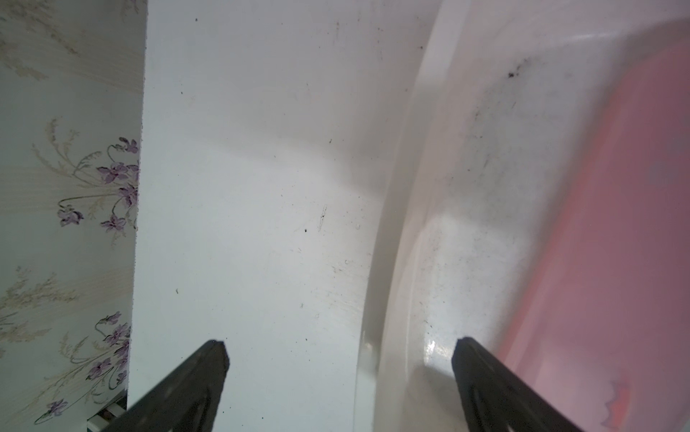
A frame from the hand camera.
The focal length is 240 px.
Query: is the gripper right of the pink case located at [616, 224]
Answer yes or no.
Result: No
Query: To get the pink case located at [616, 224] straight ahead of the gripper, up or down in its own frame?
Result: Up
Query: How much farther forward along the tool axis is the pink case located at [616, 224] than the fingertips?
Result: Roughly 49 mm
